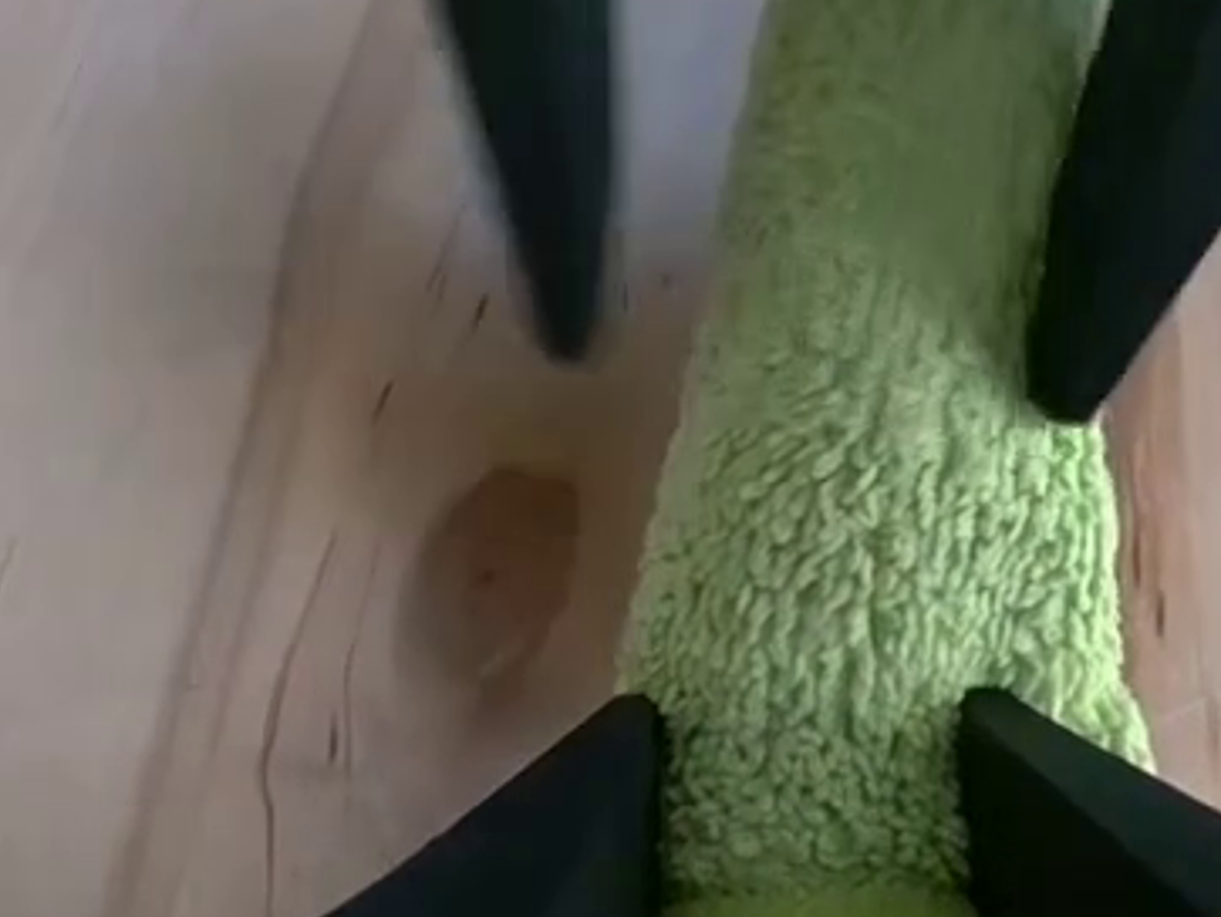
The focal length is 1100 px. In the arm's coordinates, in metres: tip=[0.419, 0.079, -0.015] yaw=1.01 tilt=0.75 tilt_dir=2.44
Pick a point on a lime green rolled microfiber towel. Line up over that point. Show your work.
Lime green rolled microfiber towel: pixel (871, 584)
Spot straight below the gripper: (806, 741)
Error right in the picture ≈ 0.003 m
Error up in the picture ≈ 0.012 m
Picture right, in the arm's axes = (cos(yaw), sin(yaw)) = (cos(1.01), sin(1.01)) = (0.532, 0.847)
Picture up, in the arm's axes = (-sin(yaw), cos(yaw)) = (-0.847, 0.532)
Move = error right · picture right + error up · picture up = 0.003 · (0.532, 0.847) + 0.012 · (-0.847, 0.532) = (-0.009, 0.009) m
Goal = tip + move = (0.419, 0.079) + (-0.009, 0.009) = (0.410, 0.088) m
Distance to move = √((-0.009)² + 0.009²) = 0.013 m
Already lined up (within 0.02 m)? 0.013 < 0.02, so yes
